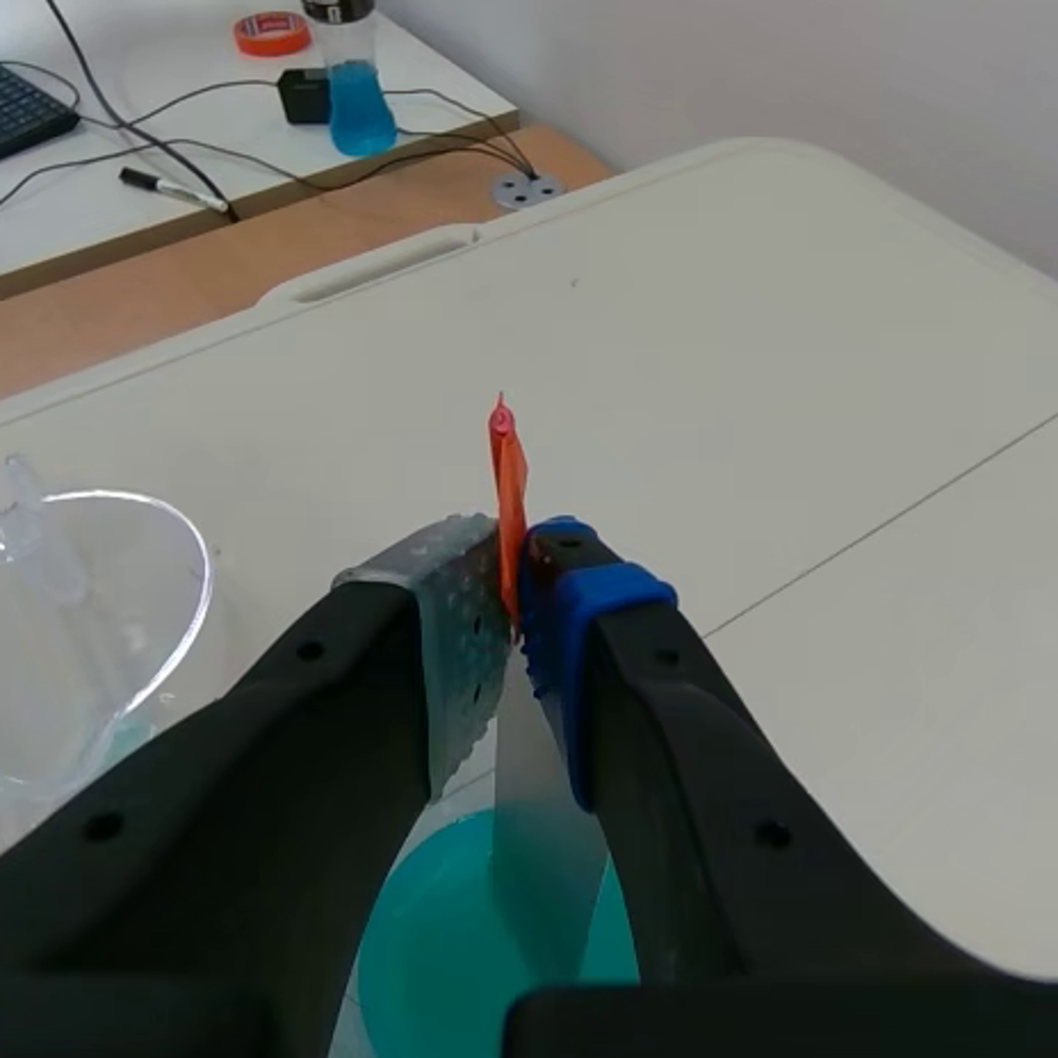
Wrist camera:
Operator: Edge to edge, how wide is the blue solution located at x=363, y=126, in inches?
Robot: 2.2
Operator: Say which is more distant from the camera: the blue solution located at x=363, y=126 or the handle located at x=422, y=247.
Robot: blue solution
